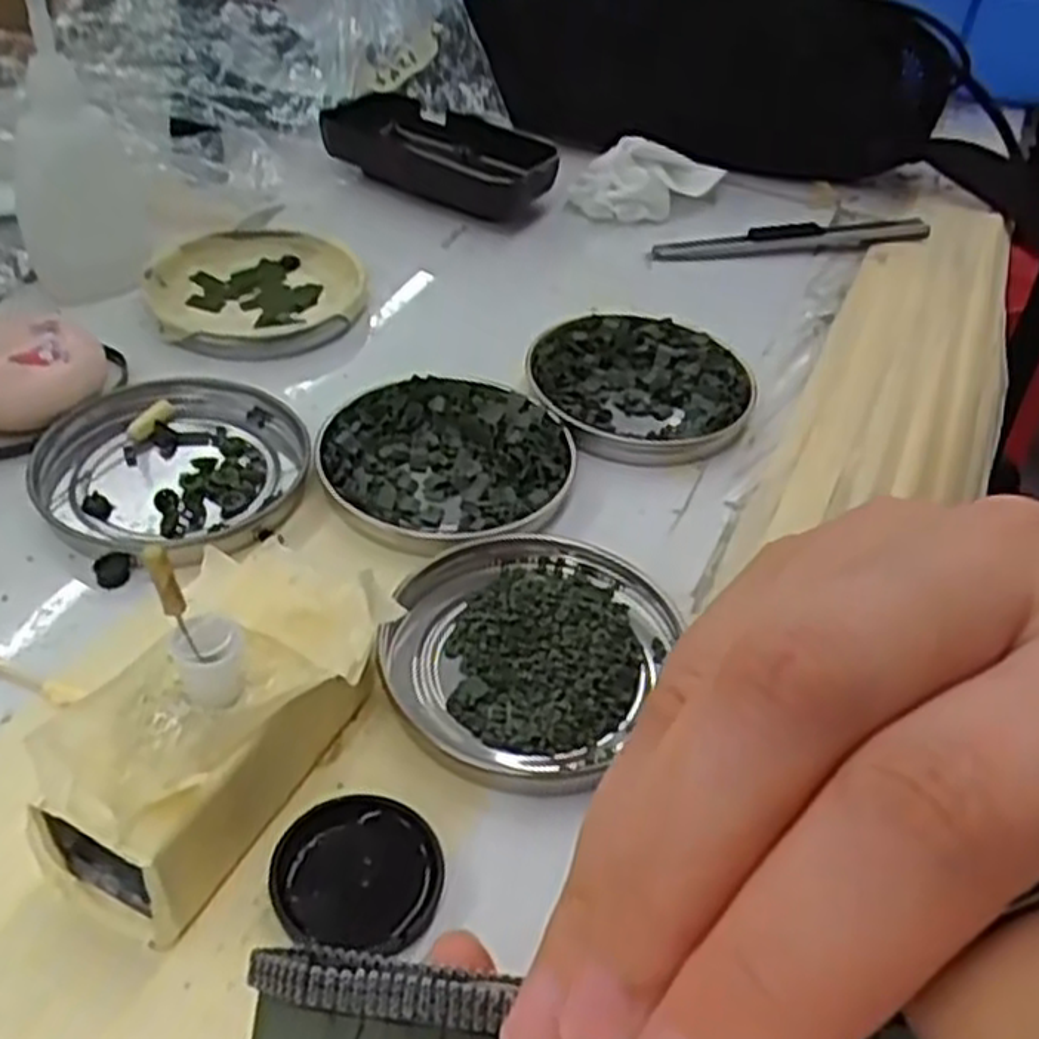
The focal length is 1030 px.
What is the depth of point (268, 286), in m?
0.387
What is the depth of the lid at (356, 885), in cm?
22.3
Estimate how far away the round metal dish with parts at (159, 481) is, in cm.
31.5
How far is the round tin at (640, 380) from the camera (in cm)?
36.2
